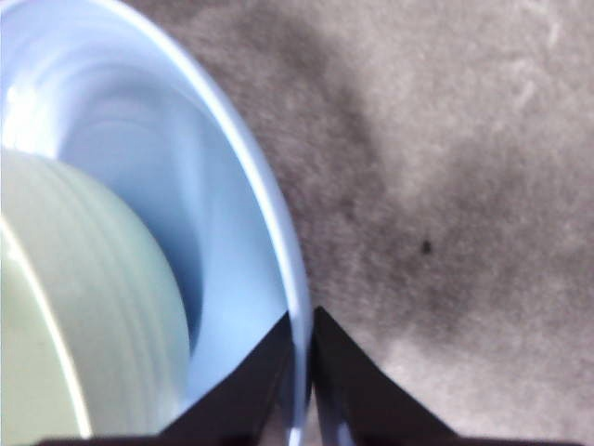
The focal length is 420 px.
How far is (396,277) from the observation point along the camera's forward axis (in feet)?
0.398

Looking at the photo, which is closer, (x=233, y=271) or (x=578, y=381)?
(x=578, y=381)

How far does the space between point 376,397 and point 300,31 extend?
0.101 meters

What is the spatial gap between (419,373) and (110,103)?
14.3 centimetres

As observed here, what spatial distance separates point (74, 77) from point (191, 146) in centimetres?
6.3

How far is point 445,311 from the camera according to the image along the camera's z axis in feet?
0.379

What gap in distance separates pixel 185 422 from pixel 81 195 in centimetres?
7.4

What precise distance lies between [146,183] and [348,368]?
10.8 cm

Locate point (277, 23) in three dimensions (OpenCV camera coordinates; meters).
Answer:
(-0.008, -0.060, 0.127)

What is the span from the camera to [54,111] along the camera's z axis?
17.2cm

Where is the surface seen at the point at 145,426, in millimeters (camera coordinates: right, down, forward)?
(-41, 53, 109)

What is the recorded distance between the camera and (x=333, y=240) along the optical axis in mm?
130

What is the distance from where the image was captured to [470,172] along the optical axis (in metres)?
0.107

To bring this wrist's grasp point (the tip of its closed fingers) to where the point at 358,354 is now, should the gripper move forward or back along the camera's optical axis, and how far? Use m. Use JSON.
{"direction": "back", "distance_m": 0.031}

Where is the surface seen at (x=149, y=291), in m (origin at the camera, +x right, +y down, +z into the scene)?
(-0.043, 0.019, 0.116)

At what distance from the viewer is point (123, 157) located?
161mm

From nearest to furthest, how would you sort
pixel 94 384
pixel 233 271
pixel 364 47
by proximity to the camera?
pixel 94 384
pixel 364 47
pixel 233 271

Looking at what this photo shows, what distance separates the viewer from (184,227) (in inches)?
5.90

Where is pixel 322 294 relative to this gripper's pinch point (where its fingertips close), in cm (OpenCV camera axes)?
(0.5, -0.6, 1.2)

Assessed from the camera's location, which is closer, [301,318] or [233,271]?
[301,318]

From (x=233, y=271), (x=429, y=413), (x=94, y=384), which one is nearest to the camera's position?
(x=429, y=413)

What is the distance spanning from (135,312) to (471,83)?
10.2 centimetres

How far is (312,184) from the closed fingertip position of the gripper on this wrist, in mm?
42

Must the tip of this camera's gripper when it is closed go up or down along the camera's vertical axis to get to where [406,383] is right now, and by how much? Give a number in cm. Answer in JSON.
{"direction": "down", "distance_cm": 1.9}

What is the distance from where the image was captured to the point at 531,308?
0.104m

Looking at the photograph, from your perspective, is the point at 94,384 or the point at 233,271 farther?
the point at 233,271

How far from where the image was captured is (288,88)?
12.9 cm
